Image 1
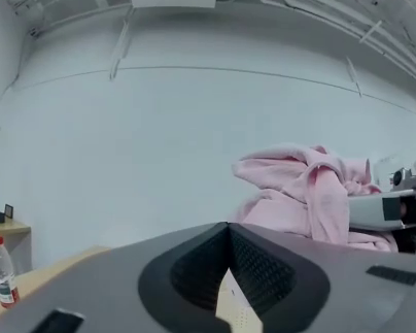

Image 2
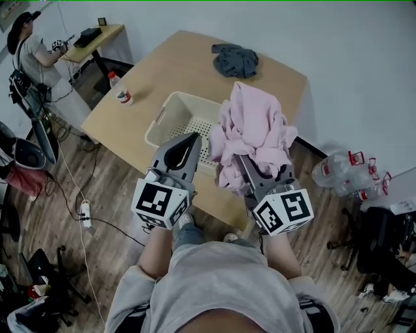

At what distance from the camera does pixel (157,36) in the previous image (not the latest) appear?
~49.8 inches.
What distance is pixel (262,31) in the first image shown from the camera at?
~51.4 inches.
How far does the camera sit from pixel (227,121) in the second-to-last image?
~44.7 inches.
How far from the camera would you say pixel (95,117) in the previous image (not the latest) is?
~44.2 inches.
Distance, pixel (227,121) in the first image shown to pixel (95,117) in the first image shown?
~42.6 inches.
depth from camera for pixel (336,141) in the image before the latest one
~44.6 inches.
